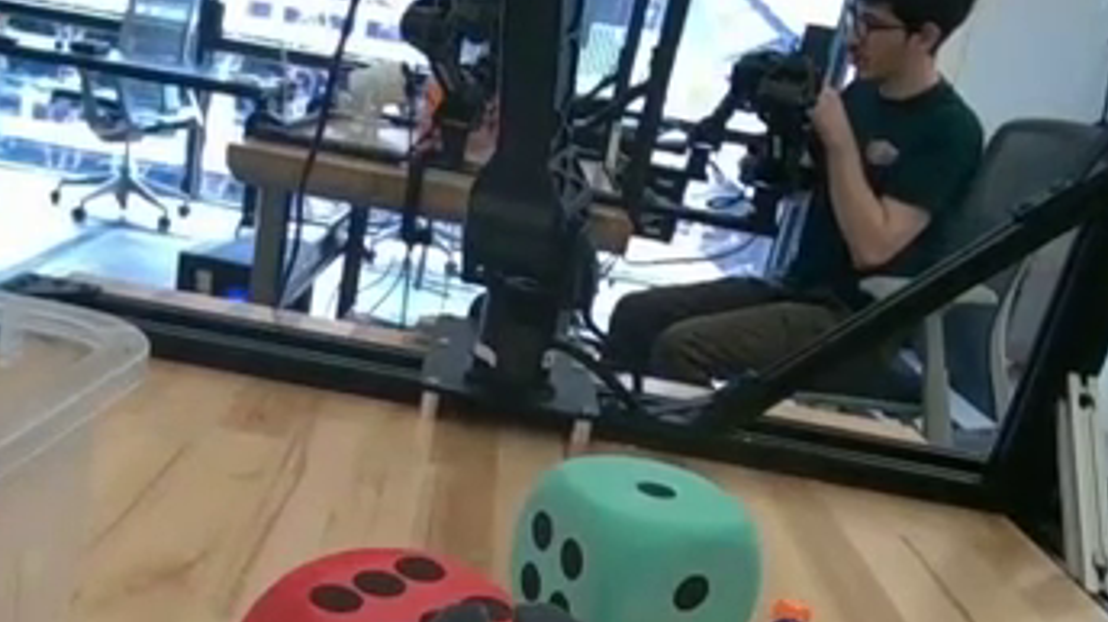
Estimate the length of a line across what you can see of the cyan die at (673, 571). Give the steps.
Actual size ≈ 10.5 cm
Endpoints: (529, 495), (751, 613)
Size in pixels = √((751 - 529)² + (613 - 495)²) = 251 px
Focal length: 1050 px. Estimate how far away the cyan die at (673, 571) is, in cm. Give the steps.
Distance = focal length · actual size / size in pixels = 1050 · 10.5 / 251 = 43.9 cm
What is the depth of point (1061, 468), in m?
0.696
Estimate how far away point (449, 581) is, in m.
0.339
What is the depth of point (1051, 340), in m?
0.698
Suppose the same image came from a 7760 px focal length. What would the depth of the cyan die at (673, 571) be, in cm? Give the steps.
Distance = focal length · actual size / size in pixels = 7760 · 10.5 / 251 = 324.6 cm
